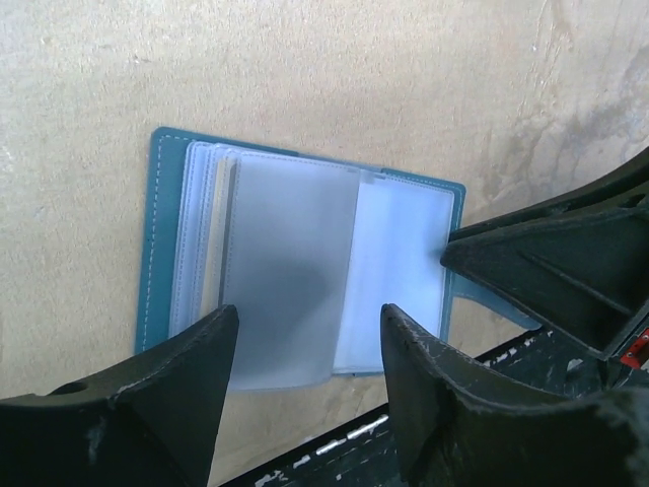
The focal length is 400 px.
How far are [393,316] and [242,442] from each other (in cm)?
10.9

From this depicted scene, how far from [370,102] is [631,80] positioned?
21.5 centimetres

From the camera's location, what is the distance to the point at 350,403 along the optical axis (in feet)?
0.686

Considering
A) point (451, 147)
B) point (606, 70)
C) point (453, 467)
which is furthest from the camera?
point (606, 70)

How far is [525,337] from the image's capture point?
266mm

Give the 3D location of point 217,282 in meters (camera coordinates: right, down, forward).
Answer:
(-0.047, 0.015, 0.165)

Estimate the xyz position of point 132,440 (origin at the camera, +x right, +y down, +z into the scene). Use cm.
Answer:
(-3.4, 3.3, 6.7)

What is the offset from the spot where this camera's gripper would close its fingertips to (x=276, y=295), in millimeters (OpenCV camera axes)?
(-15, -3, 25)

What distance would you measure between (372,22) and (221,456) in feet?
0.690

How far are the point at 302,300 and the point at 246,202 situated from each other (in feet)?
0.167

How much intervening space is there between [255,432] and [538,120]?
0.237 m

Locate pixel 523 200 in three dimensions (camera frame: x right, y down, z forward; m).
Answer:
(0.120, -0.029, 0.243)

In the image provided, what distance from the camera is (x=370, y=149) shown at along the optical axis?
0.188m

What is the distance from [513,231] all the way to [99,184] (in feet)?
0.557

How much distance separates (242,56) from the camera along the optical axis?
0.156 metres

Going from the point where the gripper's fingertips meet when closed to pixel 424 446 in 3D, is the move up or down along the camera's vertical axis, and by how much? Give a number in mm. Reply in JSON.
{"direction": "down", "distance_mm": 18}

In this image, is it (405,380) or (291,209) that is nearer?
(405,380)

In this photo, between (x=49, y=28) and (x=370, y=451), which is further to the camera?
(x=370, y=451)

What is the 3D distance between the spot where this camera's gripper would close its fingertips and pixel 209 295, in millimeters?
46

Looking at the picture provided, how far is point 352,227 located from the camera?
7.17 inches

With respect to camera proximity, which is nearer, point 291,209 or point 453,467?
point 453,467

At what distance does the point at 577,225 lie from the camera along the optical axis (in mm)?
159

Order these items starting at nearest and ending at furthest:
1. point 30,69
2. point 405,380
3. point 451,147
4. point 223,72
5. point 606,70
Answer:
point 405,380, point 30,69, point 223,72, point 451,147, point 606,70

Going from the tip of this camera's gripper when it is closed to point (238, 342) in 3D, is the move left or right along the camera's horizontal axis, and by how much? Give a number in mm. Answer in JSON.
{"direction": "left", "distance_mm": 31}

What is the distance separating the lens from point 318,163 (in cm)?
16.6

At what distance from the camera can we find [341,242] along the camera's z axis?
18.1cm

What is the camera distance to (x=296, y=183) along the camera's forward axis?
0.165 metres
